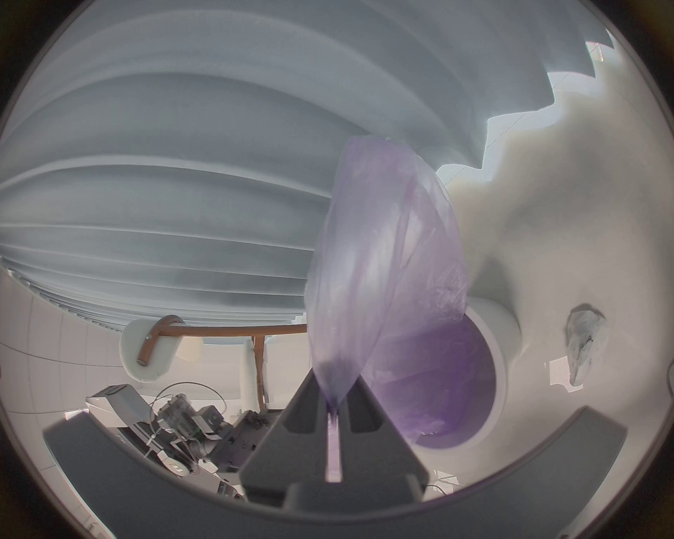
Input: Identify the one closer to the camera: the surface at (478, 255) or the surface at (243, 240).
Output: the surface at (478, 255)
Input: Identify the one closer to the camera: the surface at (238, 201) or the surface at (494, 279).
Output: the surface at (494, 279)
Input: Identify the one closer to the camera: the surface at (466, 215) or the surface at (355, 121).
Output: the surface at (355, 121)
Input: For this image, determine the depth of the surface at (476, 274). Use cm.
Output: approx. 31cm
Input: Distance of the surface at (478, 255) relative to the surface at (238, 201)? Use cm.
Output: approx. 50cm
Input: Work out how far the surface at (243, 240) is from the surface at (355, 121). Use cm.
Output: approx. 34cm
